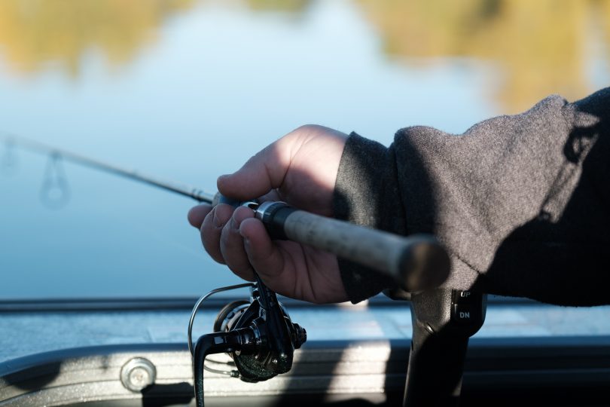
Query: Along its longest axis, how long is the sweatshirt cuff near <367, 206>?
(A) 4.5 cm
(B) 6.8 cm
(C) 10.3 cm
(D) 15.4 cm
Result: C
